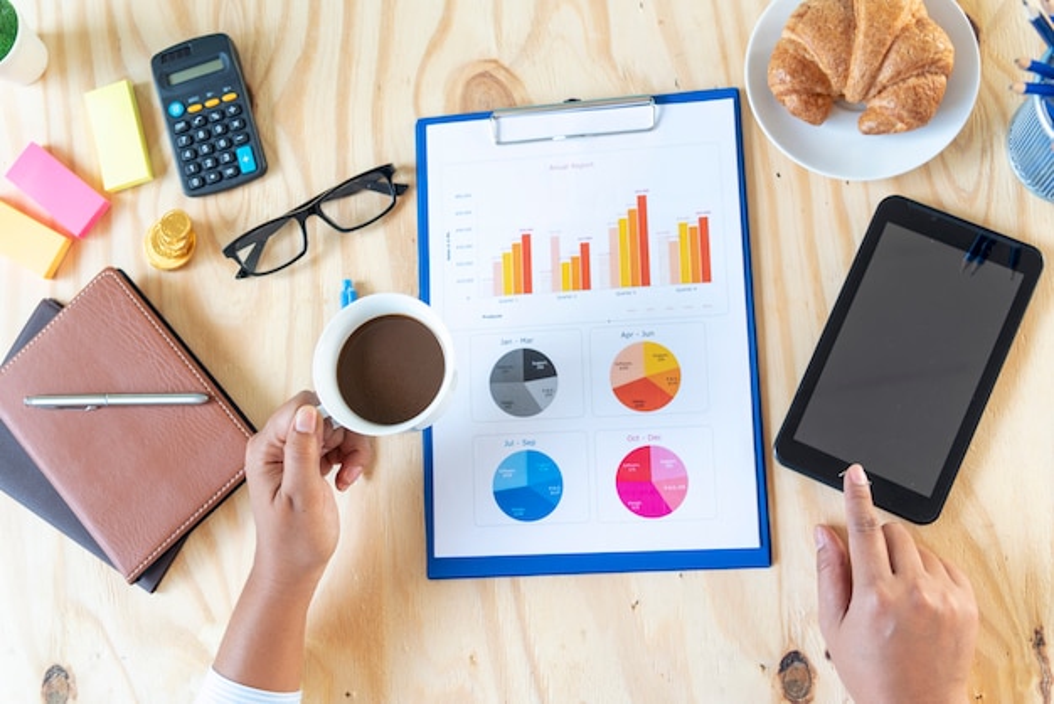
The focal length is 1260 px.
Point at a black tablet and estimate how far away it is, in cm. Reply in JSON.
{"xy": [908, 356], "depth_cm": 79.3}
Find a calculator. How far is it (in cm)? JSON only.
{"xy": [207, 115], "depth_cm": 87.0}
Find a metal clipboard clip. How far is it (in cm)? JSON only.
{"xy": [573, 120], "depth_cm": 84.8}
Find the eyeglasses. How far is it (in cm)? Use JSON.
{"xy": [329, 209], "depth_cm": 86.7}
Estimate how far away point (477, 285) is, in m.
0.84
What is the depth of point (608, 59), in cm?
86.1
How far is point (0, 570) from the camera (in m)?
0.86
